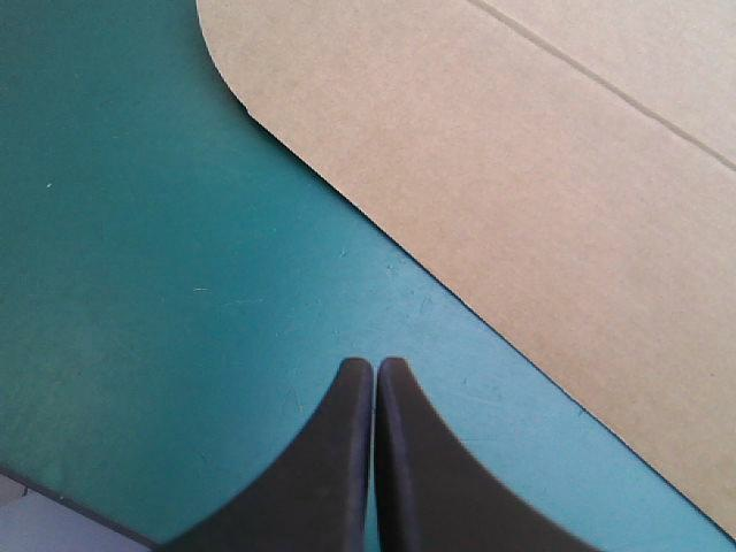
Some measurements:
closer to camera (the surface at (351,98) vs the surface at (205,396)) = surface at (205,396)
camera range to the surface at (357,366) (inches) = 4
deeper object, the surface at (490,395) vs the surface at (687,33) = surface at (687,33)
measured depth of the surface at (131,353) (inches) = 9
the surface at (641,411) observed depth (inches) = 8
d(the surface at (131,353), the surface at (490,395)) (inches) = 6
